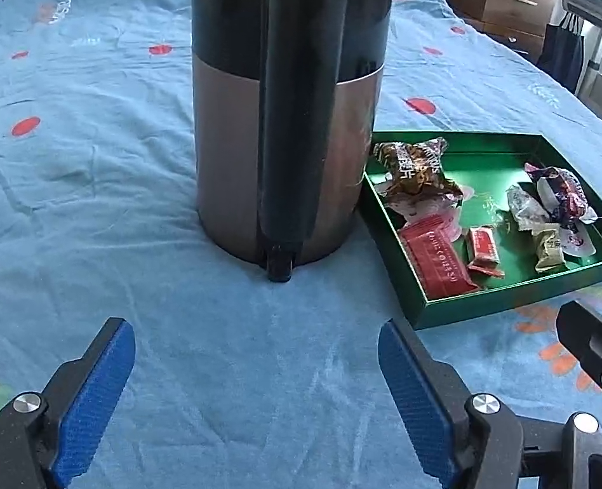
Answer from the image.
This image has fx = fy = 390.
* **point x=385, y=311 camera distance:** 28.6 centimetres
* **point x=541, y=282 to point x=270, y=68 straight line:** 27.3 centimetres
* **point x=270, y=68 compared to point x=369, y=346, nearer:** point x=270, y=68
* **nearer item, point x=541, y=282 vs point x=49, y=439:** point x=49, y=439
